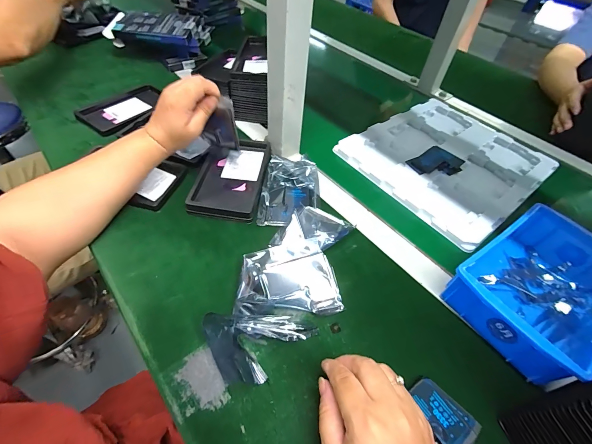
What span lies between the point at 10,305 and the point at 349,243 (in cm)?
35.6

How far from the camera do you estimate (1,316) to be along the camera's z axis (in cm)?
25.2

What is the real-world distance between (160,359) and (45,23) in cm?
59.3

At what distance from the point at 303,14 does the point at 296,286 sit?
329 mm

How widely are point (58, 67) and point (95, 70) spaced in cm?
7.1

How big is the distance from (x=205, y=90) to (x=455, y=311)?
1.353 ft

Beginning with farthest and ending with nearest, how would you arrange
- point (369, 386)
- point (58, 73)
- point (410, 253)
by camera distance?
point (58, 73) → point (410, 253) → point (369, 386)

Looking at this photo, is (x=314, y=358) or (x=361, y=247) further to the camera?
(x=361, y=247)

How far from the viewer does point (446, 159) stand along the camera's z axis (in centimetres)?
51.0

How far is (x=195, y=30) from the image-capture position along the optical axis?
65.9 cm

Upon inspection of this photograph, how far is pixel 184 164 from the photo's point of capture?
0.46m

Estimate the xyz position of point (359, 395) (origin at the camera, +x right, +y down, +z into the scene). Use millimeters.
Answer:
(45, 121, 203)

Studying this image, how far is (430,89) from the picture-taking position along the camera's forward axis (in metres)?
0.72

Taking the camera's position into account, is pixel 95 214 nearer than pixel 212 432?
No

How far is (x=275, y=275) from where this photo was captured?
13.29 inches

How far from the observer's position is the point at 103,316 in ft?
3.50

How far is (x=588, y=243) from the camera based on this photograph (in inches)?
14.47

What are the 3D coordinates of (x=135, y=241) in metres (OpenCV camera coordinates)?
(-0.206, 0.025, 0.371)

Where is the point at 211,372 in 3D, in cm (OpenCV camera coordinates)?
(-8.2, 14.7, 28.3)

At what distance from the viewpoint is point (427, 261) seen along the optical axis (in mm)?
394

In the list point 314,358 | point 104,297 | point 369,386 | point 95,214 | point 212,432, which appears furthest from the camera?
point 104,297

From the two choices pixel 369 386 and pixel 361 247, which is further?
pixel 361 247

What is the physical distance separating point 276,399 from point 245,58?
56.5 centimetres
